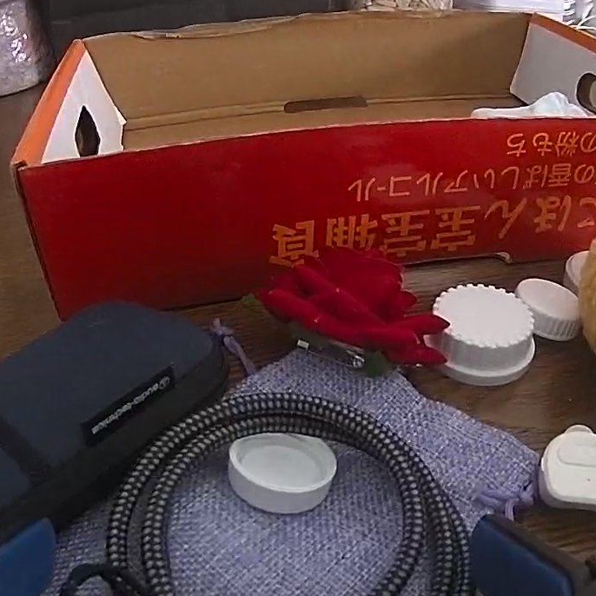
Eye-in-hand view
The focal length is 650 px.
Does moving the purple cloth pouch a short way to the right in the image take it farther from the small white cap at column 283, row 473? yes
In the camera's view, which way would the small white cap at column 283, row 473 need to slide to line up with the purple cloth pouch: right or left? right
